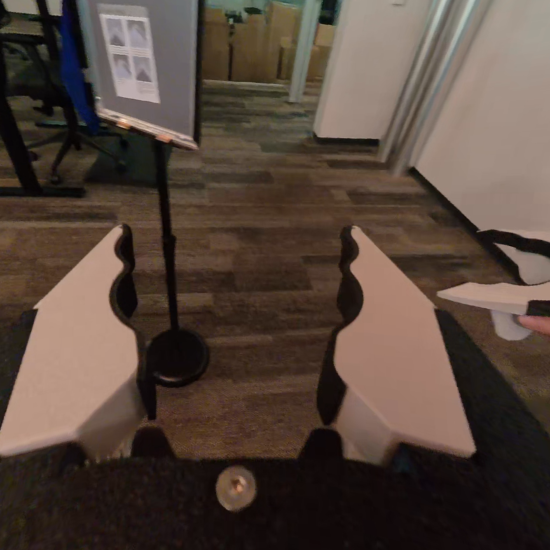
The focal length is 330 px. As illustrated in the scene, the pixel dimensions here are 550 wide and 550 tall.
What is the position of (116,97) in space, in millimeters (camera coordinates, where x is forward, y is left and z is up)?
(616, 319, 356)

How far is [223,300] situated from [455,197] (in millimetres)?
1782

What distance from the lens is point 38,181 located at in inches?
75.57

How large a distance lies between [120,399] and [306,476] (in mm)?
38

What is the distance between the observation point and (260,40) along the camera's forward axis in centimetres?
371.3

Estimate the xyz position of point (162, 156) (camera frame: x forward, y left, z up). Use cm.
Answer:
(70.9, 25.5, 26.7)

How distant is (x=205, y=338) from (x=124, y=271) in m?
1.319

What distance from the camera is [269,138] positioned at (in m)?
2.907

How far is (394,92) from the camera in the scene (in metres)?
2.740

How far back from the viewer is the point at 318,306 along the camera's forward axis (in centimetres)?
160.0

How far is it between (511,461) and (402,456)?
0.70 inches

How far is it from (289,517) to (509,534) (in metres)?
0.033

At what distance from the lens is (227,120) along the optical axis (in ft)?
10.089

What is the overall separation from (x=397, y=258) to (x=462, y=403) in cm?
199.8

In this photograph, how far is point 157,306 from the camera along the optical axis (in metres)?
1.430

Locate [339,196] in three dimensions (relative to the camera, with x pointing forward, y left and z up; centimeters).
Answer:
(236.4, -43.4, 55.4)

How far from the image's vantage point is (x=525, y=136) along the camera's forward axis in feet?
6.190

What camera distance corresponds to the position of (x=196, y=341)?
51.62 inches
